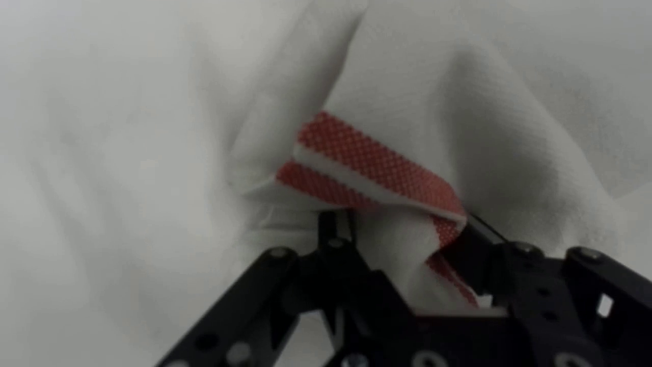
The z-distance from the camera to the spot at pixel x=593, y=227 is 14.5 cm.
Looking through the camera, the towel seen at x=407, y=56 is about 13.2 cm away.
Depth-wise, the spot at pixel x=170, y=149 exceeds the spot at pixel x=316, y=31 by 2.7 cm.
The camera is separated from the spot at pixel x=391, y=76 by 13.1 cm.
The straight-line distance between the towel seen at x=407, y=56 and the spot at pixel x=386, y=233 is 6.6 cm.
